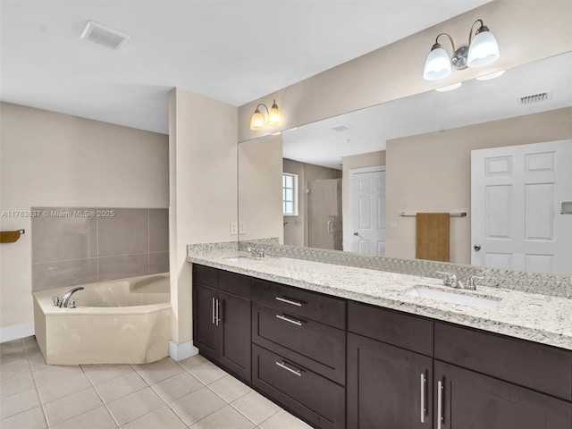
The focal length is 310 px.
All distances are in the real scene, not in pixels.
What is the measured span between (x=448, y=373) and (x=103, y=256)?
3.60 meters

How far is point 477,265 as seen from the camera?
173 cm

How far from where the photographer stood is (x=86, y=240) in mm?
3480

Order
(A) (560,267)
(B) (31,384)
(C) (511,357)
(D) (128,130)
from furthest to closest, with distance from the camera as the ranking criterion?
(D) (128,130) > (B) (31,384) > (A) (560,267) > (C) (511,357)

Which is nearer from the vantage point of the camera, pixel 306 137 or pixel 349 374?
pixel 349 374

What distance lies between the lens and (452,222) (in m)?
1.82

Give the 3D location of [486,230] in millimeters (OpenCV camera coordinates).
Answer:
(1091, 85, 1710)

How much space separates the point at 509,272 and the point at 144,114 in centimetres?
346

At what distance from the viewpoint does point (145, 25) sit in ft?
5.85

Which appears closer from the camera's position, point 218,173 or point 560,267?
point 560,267

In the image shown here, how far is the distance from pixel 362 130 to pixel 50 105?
2.97m

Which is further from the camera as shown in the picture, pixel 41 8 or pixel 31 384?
pixel 31 384

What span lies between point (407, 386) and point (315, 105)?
195 centimetres

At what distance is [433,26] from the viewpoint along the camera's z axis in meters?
1.78

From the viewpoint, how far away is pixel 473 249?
1.75 m

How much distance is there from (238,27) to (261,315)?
1.78 metres

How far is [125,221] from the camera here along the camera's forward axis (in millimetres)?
3770

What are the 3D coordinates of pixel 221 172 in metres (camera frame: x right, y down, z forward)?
(-0.61, -0.39, 2.98)

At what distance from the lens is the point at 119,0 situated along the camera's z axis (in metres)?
1.57

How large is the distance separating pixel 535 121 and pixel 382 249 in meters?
1.08

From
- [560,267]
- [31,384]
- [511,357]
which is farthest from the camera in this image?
[31,384]

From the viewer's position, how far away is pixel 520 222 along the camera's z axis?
160cm

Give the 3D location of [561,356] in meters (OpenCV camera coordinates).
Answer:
(0.91, 0.47, 1.04)
